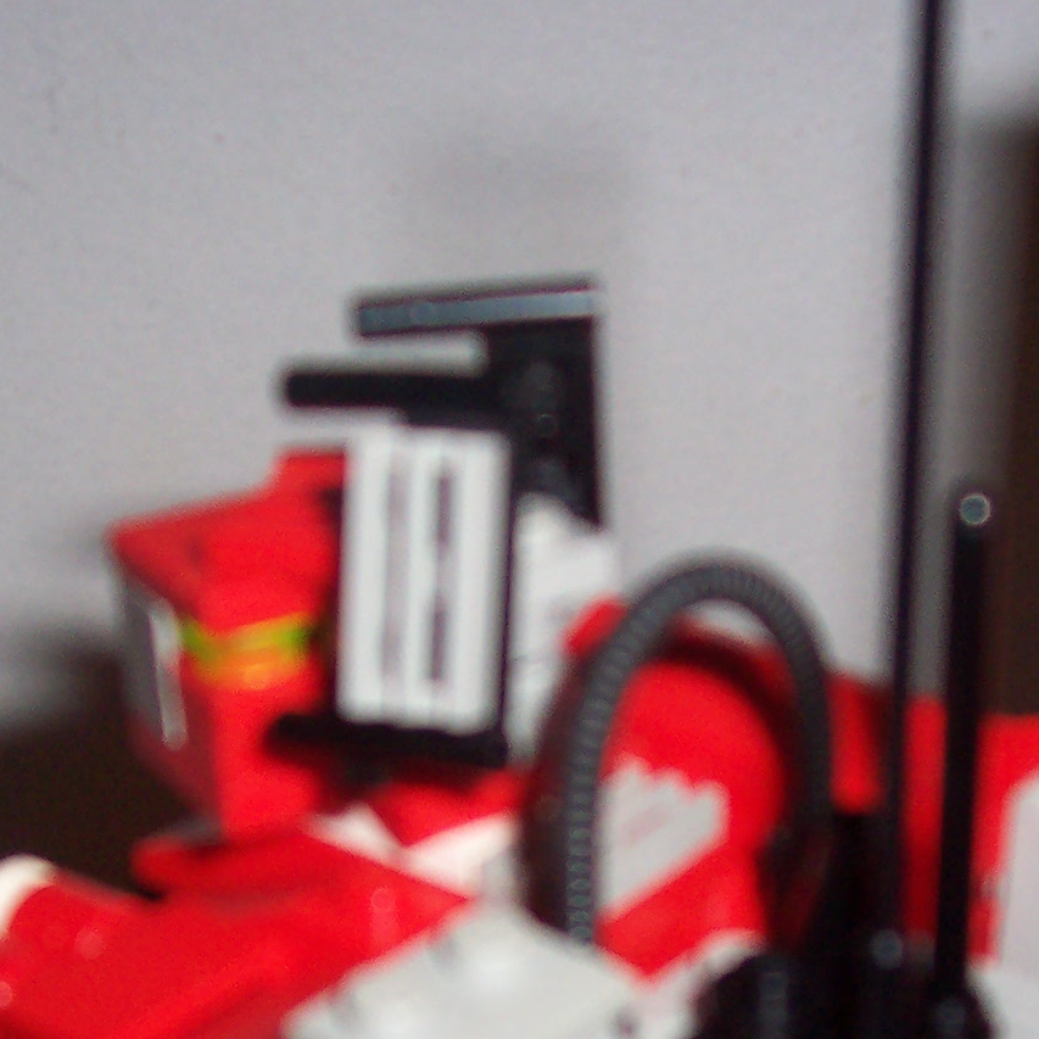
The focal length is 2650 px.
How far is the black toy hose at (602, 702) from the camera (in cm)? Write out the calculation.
Edge pixels: (775, 578), (775, 917)
True size ≈ 2.2 cm
Apparent size = 917 - 578 = 339 px
Depth = focal length * true size / apparent size = 2650 * 2.2 / 339 = 17.2 cm
